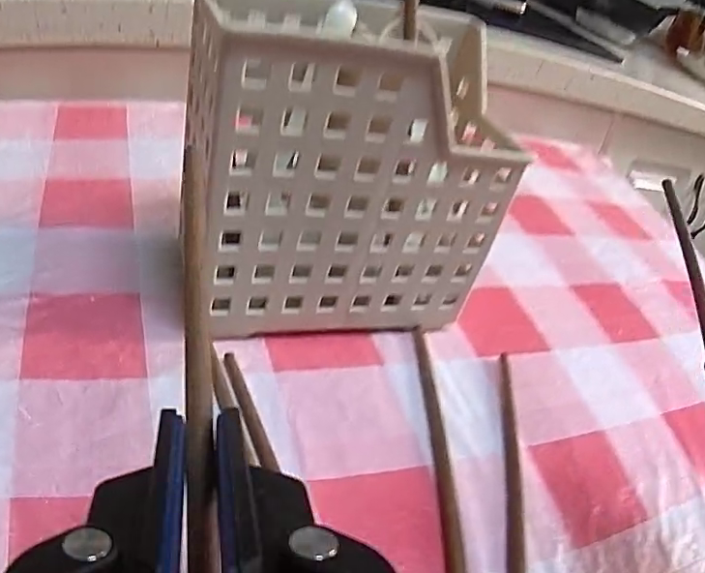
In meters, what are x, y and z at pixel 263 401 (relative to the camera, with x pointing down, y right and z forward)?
(0.049, -0.037, 0.252)

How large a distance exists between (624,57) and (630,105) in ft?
0.598

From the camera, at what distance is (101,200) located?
336mm

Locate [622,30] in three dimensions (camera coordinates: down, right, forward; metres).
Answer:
(-0.405, 0.469, 0.853)

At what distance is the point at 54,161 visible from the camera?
36.0cm

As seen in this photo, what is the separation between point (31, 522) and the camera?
0.176 meters

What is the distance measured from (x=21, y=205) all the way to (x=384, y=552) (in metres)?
0.277

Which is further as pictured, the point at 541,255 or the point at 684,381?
the point at 541,255

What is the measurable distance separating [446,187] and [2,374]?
0.207 m

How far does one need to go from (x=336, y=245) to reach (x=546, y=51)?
17.70 inches

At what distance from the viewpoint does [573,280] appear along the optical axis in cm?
40.6

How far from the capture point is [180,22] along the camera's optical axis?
41.4cm

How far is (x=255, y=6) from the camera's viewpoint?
0.250m

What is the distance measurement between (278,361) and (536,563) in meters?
0.148

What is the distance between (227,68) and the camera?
18.8 cm

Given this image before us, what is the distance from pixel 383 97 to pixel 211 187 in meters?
0.073

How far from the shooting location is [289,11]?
0.256 meters

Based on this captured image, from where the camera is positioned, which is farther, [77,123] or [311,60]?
[77,123]

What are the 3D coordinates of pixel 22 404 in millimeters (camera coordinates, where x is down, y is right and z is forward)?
(49, -132, 213)

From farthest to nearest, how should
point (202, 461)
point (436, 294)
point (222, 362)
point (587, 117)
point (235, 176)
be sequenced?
point (587, 117) → point (436, 294) → point (222, 362) → point (235, 176) → point (202, 461)

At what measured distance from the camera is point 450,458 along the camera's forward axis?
0.251m

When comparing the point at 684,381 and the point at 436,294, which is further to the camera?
the point at 684,381

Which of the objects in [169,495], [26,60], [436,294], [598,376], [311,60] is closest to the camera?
[169,495]
